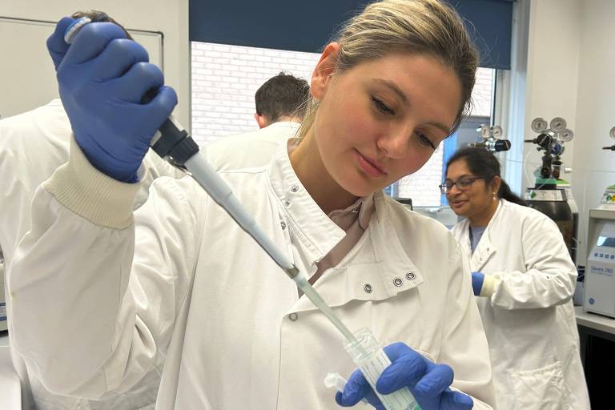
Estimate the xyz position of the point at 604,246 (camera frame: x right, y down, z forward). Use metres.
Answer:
(1.62, 0.23, 2.74)

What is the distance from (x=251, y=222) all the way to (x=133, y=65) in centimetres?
22

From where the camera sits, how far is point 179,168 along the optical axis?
1.86 ft

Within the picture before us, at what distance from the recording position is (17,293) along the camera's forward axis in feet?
1.78

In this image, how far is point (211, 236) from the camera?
83 cm

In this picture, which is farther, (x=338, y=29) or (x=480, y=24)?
(x=480, y=24)

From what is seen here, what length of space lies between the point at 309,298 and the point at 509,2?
3.64 meters

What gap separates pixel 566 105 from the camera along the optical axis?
3.66 metres

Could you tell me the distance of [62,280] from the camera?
542 mm

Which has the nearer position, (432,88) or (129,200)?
(129,200)

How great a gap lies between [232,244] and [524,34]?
3.52 m

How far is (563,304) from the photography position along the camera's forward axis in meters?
2.23

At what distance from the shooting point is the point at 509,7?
3.65 metres

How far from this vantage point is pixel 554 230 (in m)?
2.20

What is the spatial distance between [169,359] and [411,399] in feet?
1.25

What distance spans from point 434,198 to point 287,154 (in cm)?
291

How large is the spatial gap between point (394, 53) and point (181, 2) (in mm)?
2296

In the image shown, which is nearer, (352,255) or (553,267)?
(352,255)

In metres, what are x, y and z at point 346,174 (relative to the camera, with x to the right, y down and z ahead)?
(0.06, -0.05, 0.84)

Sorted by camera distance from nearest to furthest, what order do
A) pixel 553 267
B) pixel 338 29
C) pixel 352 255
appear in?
pixel 352 255 → pixel 338 29 → pixel 553 267

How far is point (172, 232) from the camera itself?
771mm

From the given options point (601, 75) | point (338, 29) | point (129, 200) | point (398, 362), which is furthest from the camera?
point (601, 75)

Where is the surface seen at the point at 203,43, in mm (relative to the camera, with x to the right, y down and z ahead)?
(-638, -993, 3086)
